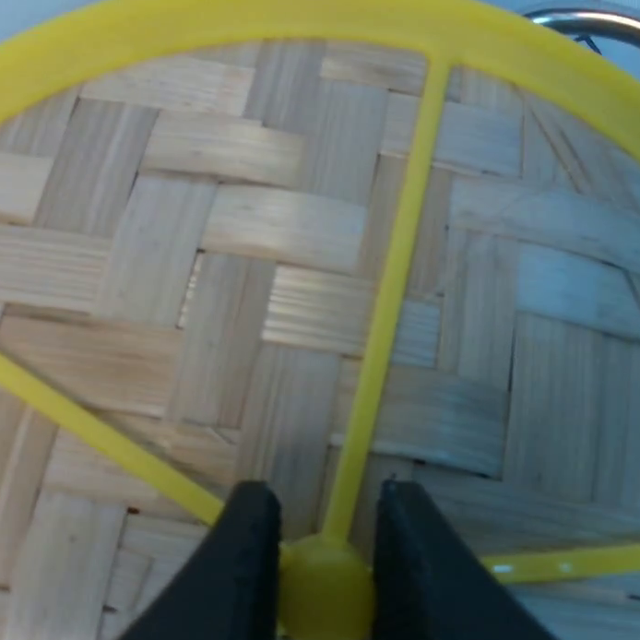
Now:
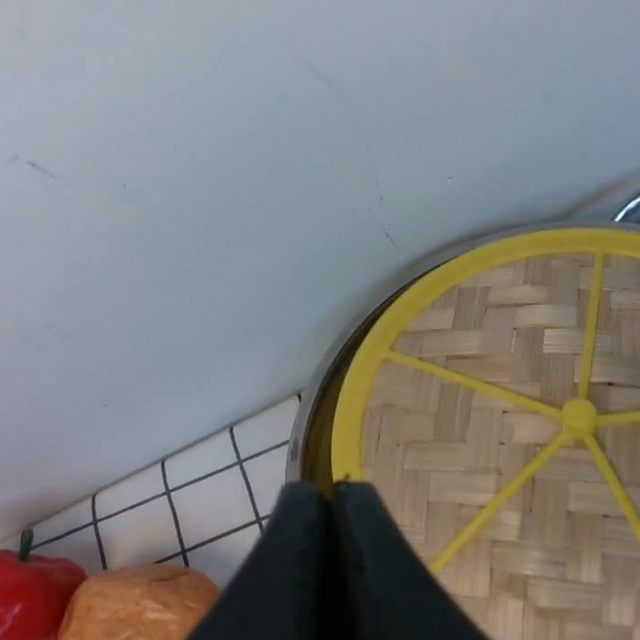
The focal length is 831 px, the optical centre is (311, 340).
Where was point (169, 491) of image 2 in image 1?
out of view
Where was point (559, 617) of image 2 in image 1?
out of view
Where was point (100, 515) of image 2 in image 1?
out of view
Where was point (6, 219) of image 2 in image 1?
out of view
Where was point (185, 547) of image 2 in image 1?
out of view
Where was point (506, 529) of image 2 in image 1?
out of view
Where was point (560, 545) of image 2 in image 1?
out of view
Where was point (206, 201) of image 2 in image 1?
out of view
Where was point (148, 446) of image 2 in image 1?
out of view
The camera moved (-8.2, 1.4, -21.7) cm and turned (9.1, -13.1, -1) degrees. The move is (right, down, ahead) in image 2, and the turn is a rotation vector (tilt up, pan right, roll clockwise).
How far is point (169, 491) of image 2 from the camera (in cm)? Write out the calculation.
Match in image 1: out of view, so can't triangulate
Estimated depth ≈ 49.7 cm
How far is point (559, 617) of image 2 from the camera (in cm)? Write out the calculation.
Match in image 1: out of view, so can't triangulate
Estimated depth ≈ 32.7 cm
